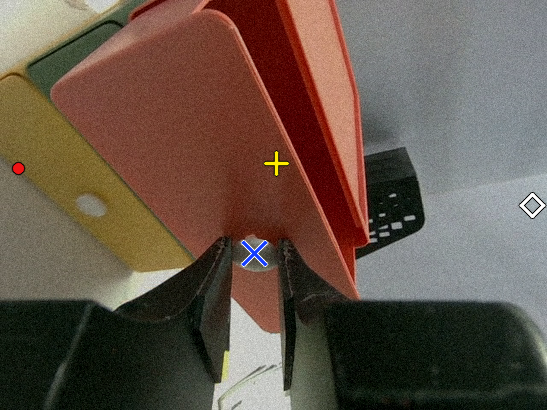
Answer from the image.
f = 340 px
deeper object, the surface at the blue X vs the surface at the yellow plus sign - the surface at the blue X
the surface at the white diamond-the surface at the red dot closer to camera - the surface at the red dot
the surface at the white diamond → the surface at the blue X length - 986 mm
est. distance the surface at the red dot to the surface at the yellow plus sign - 216 mm
